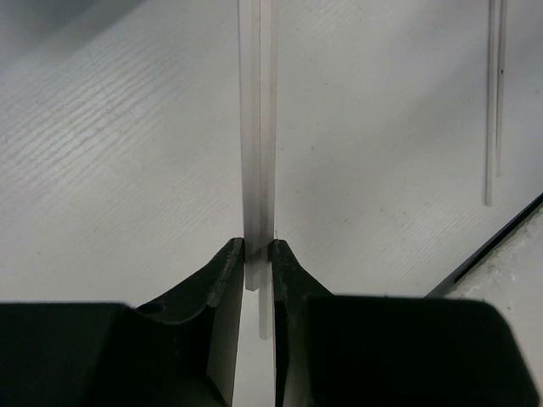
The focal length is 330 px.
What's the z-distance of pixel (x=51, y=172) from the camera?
24.2 cm
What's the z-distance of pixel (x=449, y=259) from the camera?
32.9 cm
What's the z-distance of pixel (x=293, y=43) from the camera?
26.1 cm
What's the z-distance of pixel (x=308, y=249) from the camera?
29.5 cm
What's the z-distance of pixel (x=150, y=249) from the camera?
26.7 cm
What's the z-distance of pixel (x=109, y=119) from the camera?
24.3 cm
